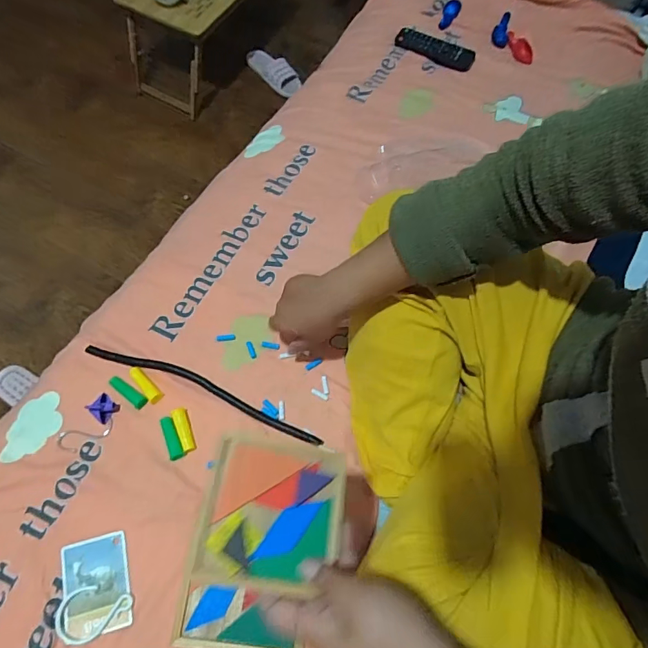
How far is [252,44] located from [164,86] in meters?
0.35

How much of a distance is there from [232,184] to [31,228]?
803mm

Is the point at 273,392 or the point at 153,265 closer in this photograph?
the point at 273,392

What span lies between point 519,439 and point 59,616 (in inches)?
21.56

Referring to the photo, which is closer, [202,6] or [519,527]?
[519,527]

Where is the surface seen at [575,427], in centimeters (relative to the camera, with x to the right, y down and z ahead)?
(23.4, 9.6, 40.1)

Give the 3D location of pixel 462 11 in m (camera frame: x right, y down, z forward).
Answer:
(0.306, -0.690, 0.954)

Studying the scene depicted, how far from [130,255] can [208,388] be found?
79.9cm

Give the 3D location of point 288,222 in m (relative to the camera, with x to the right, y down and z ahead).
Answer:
(-0.061, -0.171, 0.730)

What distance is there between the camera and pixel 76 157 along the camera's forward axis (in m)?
1.39

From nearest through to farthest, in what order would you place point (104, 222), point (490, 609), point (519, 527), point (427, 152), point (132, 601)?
point (490, 609) → point (519, 527) → point (132, 601) → point (427, 152) → point (104, 222)

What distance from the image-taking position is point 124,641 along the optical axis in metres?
0.48

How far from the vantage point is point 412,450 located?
521 mm

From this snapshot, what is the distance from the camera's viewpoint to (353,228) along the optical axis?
733 millimetres

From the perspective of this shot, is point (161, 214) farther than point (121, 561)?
Yes

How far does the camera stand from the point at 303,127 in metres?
0.83

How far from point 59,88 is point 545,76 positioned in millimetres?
1719

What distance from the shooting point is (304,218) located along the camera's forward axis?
28.98 inches

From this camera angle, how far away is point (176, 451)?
1.846 feet

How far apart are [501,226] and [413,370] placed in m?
0.19

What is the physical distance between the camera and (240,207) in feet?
2.42

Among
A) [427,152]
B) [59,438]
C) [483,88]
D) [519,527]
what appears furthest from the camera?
[483,88]

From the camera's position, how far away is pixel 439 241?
0.42 meters
